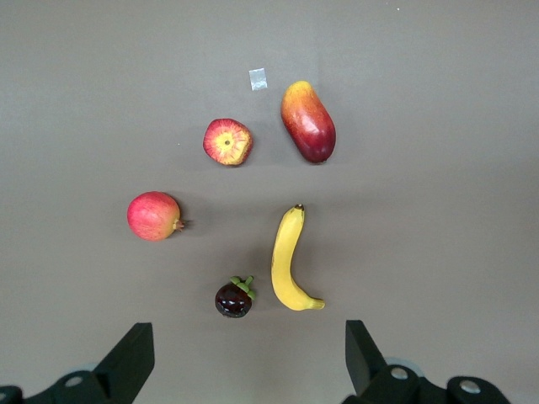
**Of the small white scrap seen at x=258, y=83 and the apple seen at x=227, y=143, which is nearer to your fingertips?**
The apple

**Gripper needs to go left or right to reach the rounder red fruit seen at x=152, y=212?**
Left

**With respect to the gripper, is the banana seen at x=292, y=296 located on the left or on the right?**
Right

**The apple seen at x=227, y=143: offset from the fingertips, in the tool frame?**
Left by 53 mm, then up by 123 mm, then forward by 307 mm

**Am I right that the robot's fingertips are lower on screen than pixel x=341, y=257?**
Yes

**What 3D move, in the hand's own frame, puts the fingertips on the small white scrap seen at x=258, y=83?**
Left by 11 mm, then up by 219 mm, then forward by 356 mm

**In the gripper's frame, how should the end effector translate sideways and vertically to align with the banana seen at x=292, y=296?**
Right by 44 mm, then down by 121 mm

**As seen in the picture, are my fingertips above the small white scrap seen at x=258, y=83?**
No

